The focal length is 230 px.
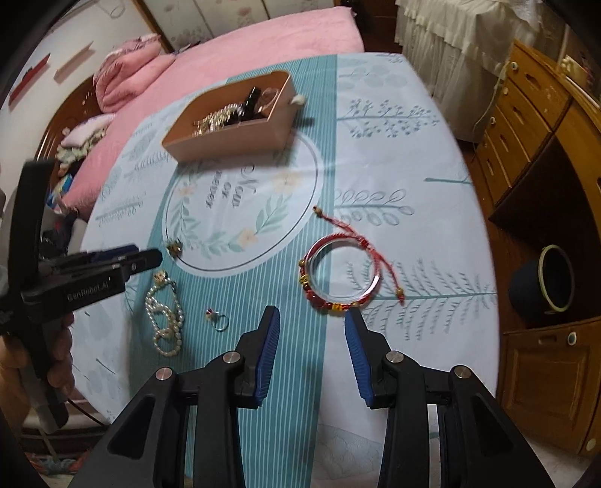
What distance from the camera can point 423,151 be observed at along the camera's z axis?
20.7cm

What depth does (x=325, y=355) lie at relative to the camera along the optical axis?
16.4 centimetres

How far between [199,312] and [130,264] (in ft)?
0.264

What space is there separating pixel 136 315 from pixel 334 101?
371mm

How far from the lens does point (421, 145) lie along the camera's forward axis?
210mm

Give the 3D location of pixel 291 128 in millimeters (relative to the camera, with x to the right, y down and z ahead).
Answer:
(-24, -161, 253)

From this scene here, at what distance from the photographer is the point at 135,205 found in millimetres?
280

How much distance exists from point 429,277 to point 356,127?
0.185m

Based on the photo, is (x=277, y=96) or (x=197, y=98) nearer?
(x=277, y=96)

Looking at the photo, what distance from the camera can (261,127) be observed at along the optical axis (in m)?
0.205

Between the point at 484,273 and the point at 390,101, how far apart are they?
242mm

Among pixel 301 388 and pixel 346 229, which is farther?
pixel 346 229

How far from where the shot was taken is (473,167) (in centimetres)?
86.6

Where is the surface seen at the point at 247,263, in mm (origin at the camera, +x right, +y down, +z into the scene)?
(-57, 5, 203)

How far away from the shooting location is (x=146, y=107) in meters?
0.783

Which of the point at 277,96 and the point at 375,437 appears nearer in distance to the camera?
the point at 375,437

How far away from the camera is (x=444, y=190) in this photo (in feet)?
0.616
